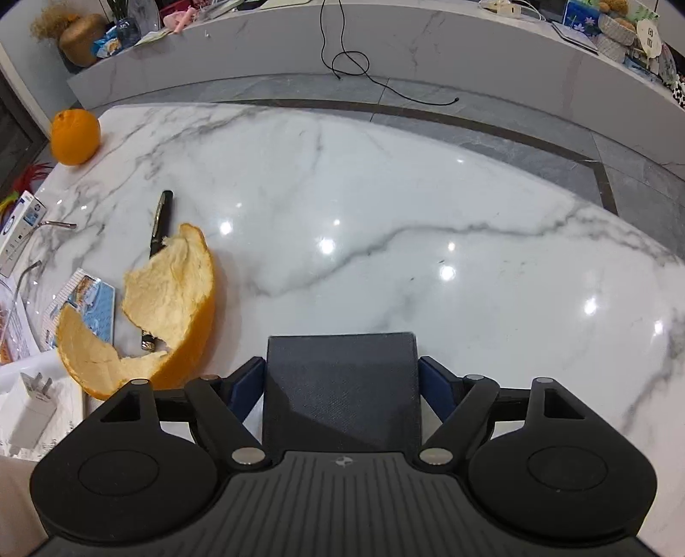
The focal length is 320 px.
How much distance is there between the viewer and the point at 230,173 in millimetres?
245

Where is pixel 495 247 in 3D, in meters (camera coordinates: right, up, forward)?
(0.098, 0.026, 0.192)

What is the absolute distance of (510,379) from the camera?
0.156 m

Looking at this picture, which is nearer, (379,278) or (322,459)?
(322,459)

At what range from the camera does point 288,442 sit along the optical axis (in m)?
0.113

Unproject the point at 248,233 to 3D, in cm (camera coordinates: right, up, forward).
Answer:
(-6.8, 3.7, 21.5)

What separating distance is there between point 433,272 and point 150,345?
0.183 m

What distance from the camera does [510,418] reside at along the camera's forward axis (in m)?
0.083

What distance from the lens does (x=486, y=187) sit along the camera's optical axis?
0.701 ft

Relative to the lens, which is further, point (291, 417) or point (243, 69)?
point (243, 69)

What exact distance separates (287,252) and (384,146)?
120 millimetres

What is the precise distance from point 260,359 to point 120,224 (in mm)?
222

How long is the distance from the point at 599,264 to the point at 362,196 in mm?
184

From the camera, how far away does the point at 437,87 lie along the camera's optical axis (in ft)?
2.937

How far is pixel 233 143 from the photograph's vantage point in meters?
0.263

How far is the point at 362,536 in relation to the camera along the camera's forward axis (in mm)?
41

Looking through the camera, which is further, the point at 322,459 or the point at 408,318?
the point at 408,318
